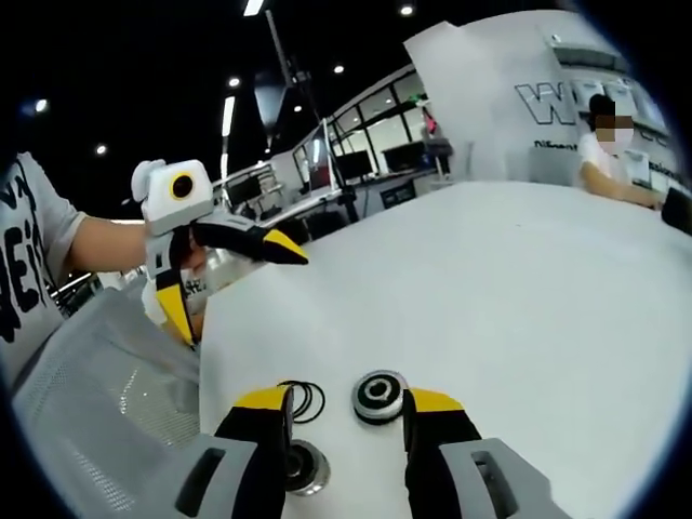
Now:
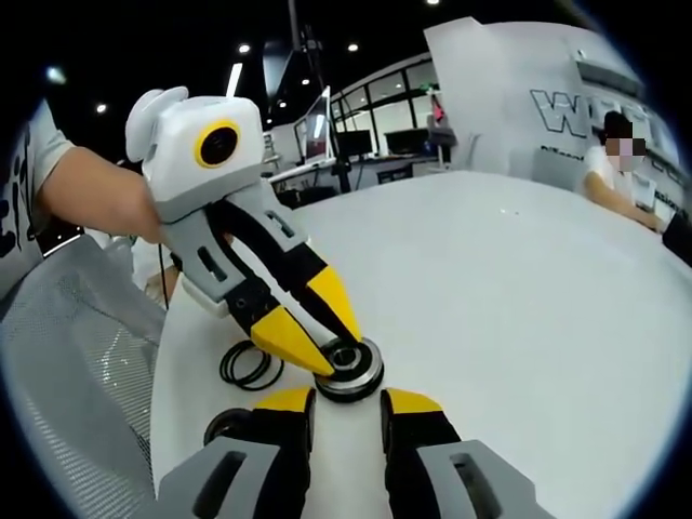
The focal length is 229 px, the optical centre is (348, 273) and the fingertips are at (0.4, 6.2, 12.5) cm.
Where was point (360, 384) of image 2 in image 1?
[391, 410]
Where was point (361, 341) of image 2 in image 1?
[391, 374]
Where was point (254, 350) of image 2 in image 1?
[297, 386]
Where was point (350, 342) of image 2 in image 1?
[382, 376]
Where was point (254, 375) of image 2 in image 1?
[300, 408]
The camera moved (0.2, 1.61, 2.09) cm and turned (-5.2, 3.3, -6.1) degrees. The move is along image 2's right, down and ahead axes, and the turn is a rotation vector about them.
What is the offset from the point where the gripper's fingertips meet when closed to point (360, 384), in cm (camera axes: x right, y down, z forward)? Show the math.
Match in image 1: (391, 410)
Lens distortion: too large to triangulate
Depth ≈ 11.2 cm
Right of the camera ≈ 0.6 cm
Down from the camera ≈ 5.9 cm
From the fingertips = (right, down, depth) − fingertips = (0.6, 5.9, 11.2) − (0.4, 6.2, 12.5) = (0.2, -0.3, -1.3) cm
Would closing now pinch that exact spot? yes
